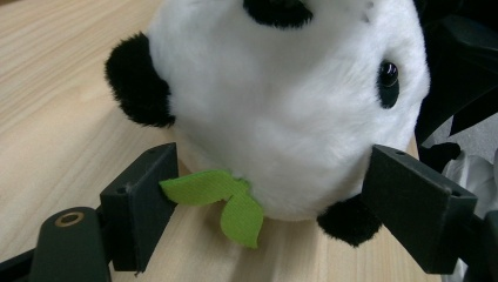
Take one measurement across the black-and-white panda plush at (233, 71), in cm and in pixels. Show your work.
True span ≈ 10.9 cm
Edge pixels: (130, 37), (411, 132)
Apparent span = √((411 - 130)² + (132 - 37)²) = 297 px
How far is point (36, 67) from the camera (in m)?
0.156
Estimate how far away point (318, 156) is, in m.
0.075
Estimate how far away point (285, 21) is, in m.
0.080
